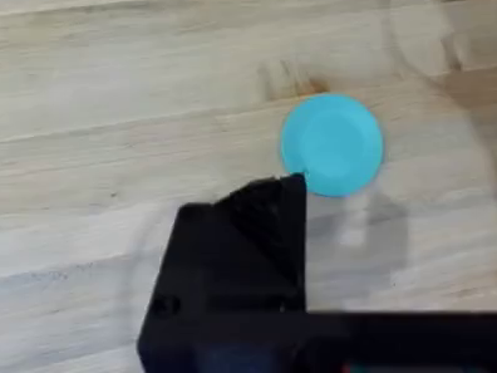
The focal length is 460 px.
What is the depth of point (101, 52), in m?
0.50
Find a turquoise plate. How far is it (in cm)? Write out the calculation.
Position in the image: (330, 146)
Edges: (280, 145), (383, 145)
Size in the image = 383 - 280 = 103 px
Real size ≈ 11.6 cm
Distance from the camera = focal length * real size / size in the image = 460 * 11.6 / 103 = 51.8 cm
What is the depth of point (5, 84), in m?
0.48
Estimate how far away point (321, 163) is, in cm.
50.8
